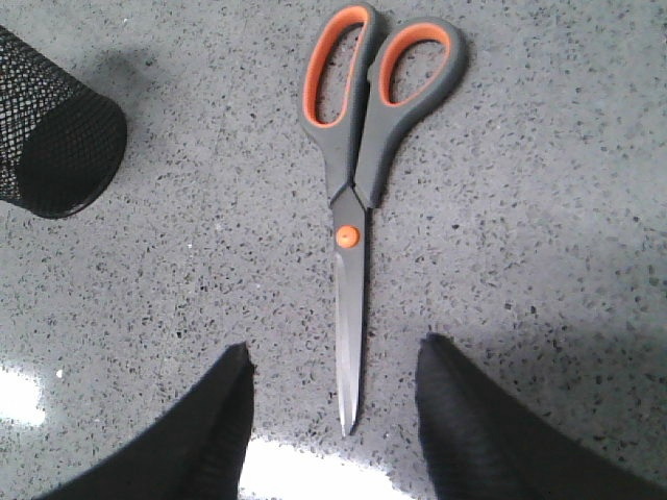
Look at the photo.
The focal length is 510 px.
Q: I'm trying to figure out if the table at (x=542, y=208) or the point at (x=260, y=57) is closer to the camera. Which?
A: table at (x=542, y=208)
Q: From where this photo was taken, how far away is the point at (x=79, y=385), in mm? No need to be exact.
A: 260
Q: Give the depth of the point at (x=378, y=468) relative to the camera. I need it in mm. No need to be exact.
A: 199
Q: how far past the point at (x=148, y=475) is the point at (x=119, y=386), depth-wise
I need it in mm. No need to be exact.
A: 185
